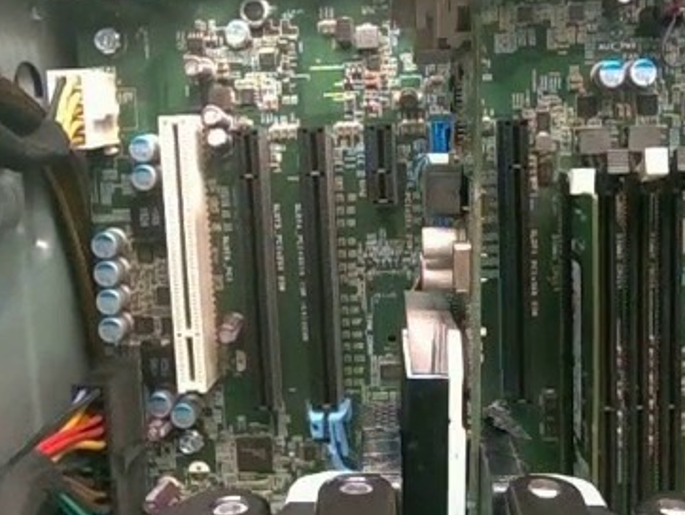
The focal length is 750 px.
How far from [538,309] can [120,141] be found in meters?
0.14

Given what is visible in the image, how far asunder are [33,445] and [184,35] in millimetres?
127

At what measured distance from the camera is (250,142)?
228 mm

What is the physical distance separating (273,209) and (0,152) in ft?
0.27

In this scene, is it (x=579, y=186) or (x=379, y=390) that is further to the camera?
(x=379, y=390)

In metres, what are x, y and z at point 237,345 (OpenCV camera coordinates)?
(-0.034, 0.028, 0.249)

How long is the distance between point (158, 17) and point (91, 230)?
71 mm

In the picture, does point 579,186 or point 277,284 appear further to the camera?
point 277,284

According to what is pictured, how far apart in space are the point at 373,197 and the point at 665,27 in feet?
0.33

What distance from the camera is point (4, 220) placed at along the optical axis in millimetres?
202

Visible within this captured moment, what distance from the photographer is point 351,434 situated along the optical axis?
24.9cm

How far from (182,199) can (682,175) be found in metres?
0.15

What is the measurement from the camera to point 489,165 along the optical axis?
0.23 m

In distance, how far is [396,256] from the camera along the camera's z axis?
0.24 m

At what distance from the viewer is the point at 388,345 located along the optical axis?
0.24 metres

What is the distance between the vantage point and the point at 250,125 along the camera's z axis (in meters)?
0.24

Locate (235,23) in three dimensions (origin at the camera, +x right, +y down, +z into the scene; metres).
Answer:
(-0.033, -0.073, 0.230)

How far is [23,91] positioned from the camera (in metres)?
0.21

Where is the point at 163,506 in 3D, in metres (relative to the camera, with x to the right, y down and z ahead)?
(-0.058, 0.081, 0.256)

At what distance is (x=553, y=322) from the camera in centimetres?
23.6
